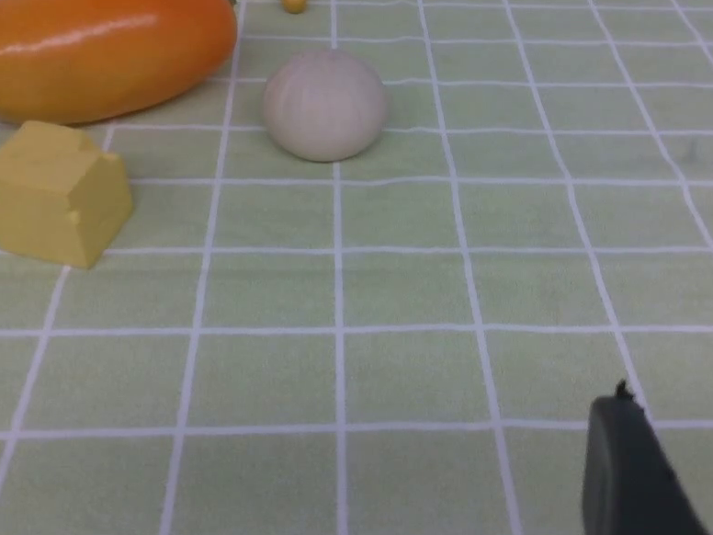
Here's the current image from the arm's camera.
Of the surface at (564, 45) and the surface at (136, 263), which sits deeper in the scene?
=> Checking the surface at (564, 45) against the surface at (136, 263), the farther from the camera turns out to be the surface at (564, 45).
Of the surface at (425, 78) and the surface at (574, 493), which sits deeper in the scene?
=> Checking the surface at (425, 78) against the surface at (574, 493), the farther from the camera turns out to be the surface at (425, 78).
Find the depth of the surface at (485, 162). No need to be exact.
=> The surface at (485, 162) appears at a camera distance of 14 in.
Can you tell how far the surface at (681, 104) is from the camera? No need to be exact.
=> The camera is separated from the surface at (681, 104) by 15 in.
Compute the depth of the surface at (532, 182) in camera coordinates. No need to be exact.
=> Seen from the camera, the surface at (532, 182) lies at a depth of 13 in.
